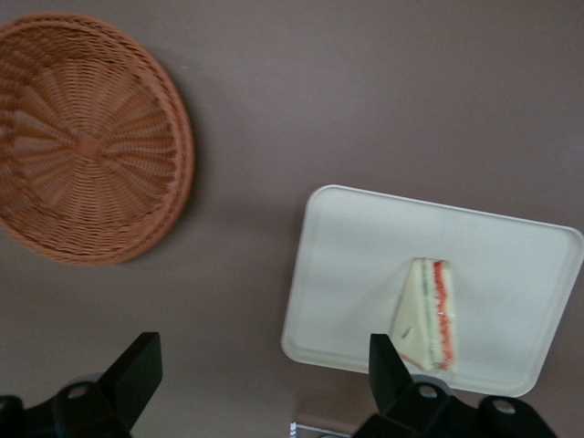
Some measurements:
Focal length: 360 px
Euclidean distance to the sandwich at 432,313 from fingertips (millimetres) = 343
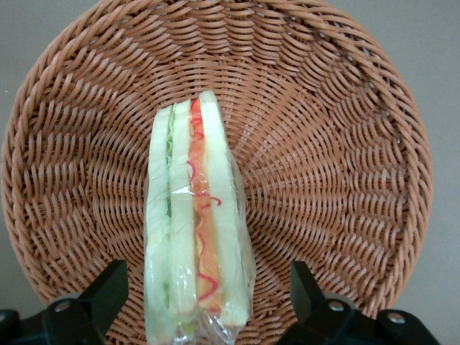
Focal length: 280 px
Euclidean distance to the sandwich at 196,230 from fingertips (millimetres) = 35
